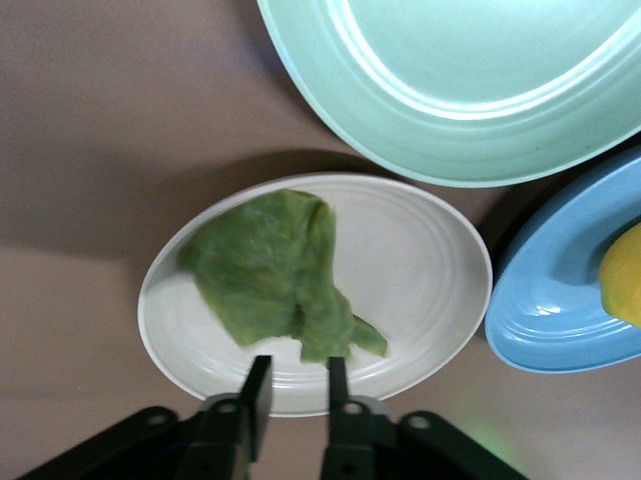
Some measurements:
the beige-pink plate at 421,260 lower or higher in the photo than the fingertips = higher
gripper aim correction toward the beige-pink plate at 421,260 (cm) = 6.6 to the right, then 4.8 up
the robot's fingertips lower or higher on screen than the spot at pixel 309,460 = higher
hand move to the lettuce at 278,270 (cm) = 1.2 to the left, then 4.6 up, then 3.7 forward
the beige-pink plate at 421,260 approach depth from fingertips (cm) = 6.3
